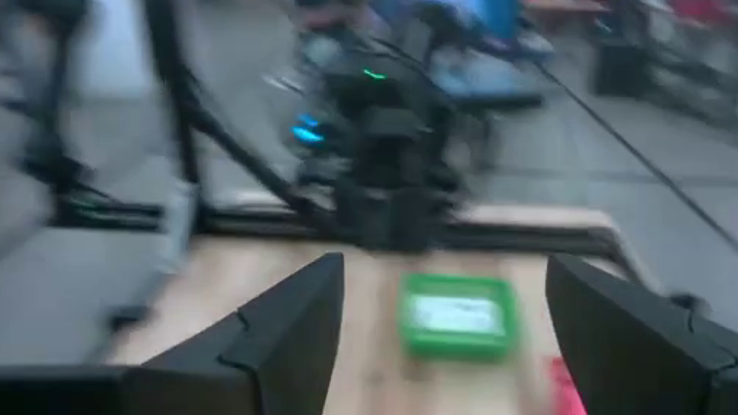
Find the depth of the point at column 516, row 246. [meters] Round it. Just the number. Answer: 0.82
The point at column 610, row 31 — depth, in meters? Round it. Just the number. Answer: 4.45
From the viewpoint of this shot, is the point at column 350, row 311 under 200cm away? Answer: yes
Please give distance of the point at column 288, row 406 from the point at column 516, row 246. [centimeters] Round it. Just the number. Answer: 79
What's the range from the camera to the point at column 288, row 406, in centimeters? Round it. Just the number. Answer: 7
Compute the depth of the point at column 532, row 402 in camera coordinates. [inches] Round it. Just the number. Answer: 22
